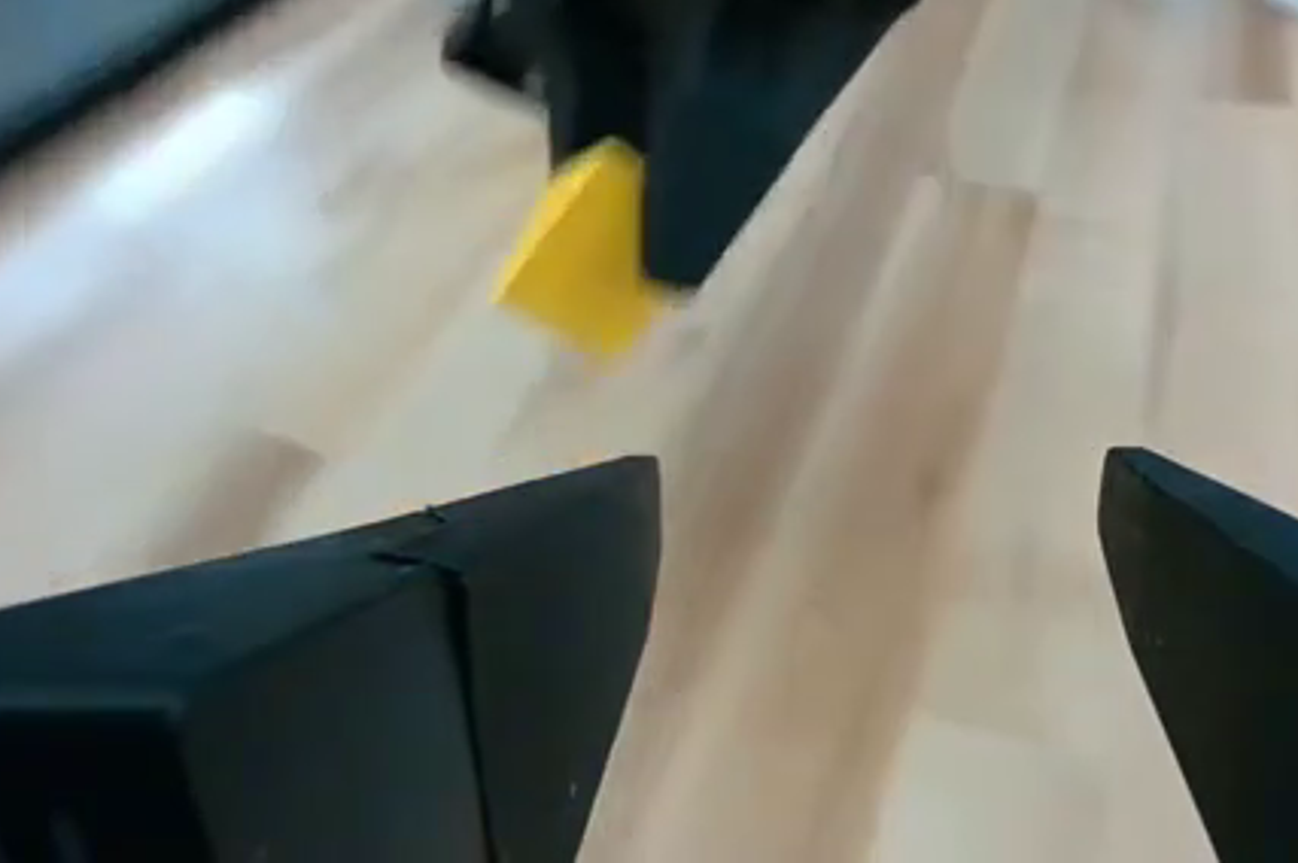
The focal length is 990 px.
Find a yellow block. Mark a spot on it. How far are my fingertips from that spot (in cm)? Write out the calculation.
Where the fingertips would meet: at (880, 498), depth ~ 11.0 cm
Yellow block: at (579, 253), depth ~ 20.0 cm
Ahead = object depth - fingertip depth = 20.0 - 11.0 = 9.0 cm
Right of the fingertips ~ -5.3 cm
Down from the fingertips ~ -3.4 cm
Total distance = sqrt(ahead**2 + right**2 + down**2) = sqrt(9.0**2 + (-5.3)**2 + (-3.4)**2) = 11.0 cm
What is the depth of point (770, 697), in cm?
23.4
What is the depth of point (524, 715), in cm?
6.9
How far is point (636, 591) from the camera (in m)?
0.097
